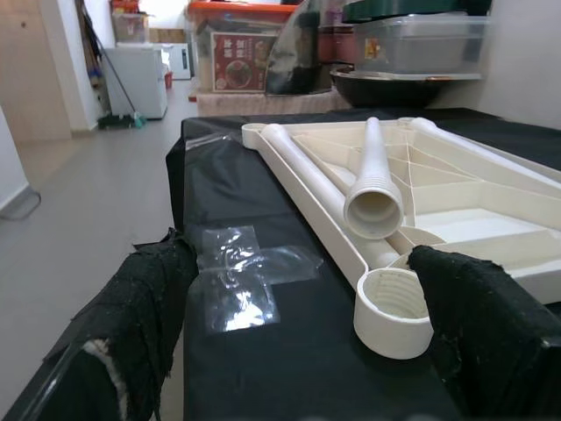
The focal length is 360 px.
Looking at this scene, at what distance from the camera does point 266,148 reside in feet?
1.808

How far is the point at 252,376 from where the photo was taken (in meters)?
0.209

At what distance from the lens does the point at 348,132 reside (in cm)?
62.8

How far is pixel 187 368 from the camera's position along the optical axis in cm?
22.1

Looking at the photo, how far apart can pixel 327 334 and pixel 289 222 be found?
0.169 m

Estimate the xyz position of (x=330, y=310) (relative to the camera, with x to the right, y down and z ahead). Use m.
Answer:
(0.036, 0.075, 0.264)

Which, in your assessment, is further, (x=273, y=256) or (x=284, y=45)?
(x=284, y=45)

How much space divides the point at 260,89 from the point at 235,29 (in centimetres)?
19.7

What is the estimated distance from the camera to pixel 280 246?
34.8cm

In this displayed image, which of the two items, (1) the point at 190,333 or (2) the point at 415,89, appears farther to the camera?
(2) the point at 415,89

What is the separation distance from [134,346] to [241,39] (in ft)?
3.941

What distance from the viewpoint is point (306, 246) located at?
35.0 cm

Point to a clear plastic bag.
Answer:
(241, 277)

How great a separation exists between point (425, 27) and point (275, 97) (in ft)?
1.656

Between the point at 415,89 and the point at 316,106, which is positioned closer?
the point at 415,89

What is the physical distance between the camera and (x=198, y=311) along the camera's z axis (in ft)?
0.875

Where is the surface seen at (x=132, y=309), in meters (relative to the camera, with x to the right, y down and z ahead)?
(-0.028, 0.019, 0.067)

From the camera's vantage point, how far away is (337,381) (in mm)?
206
